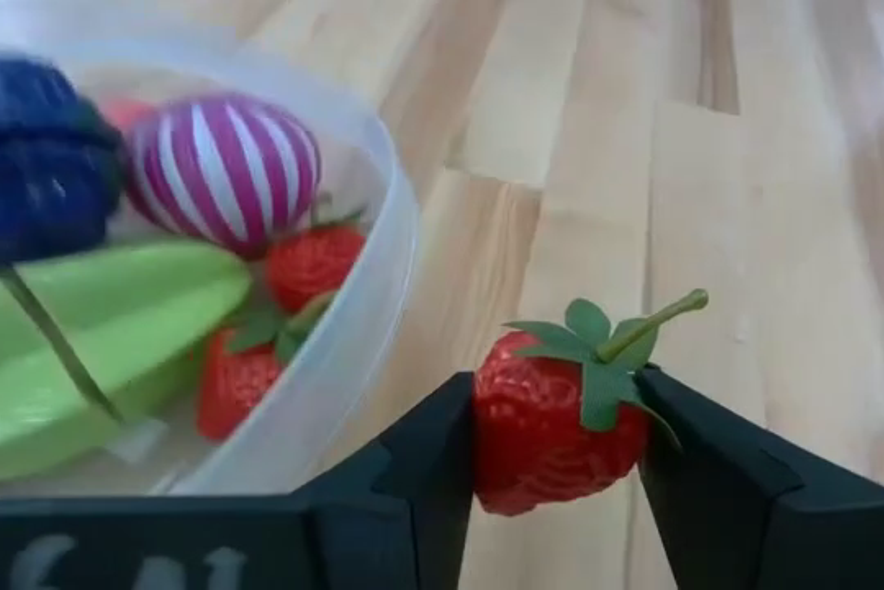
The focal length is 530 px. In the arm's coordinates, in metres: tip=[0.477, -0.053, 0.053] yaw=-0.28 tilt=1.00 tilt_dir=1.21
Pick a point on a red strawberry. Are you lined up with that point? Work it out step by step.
Red strawberry: at (559, 430)
Spot straight below the gripper: (551, 393)
Offset right in the picture ≈ -0.003 m
Offset up in the picture ≈ -0.015 m
Picture right, in the arm's axes = (cos(yaw), sin(yaw)) = (cos(-0.28), sin(-0.28)) = (0.961, -0.276)
Picture up, in the arm's axes = (-sin(yaw), cos(yaw)) = (0.276, 0.961)
Move = offset right * picture right + offset up * picture up = -0.003 * (0.961, -0.276) + (-0.015) * (0.276, 0.961) = (-0.007, -0.014) m
Target = tip + move = (0.477, -0.053) + (-0.007, -0.014) = (0.470, -0.067) m
Length of the move = sqrt((-0.007)^2 + (-0.014)^2) = 0.016 m
Lined up (within 0.02 m)? 0.016 < 0.02, so yes
